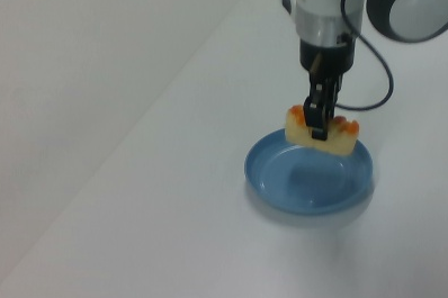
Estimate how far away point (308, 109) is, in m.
0.920
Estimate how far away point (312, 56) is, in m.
0.897
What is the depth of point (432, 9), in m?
0.730
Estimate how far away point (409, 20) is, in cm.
73.7
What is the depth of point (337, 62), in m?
0.896
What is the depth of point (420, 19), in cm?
73.6
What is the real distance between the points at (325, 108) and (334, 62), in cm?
8.7
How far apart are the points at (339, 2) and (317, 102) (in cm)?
14.7
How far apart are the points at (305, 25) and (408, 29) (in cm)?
15.8
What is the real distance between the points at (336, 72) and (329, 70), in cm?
1.1
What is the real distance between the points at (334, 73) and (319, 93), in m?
0.035
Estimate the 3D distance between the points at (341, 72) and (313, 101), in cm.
5.4
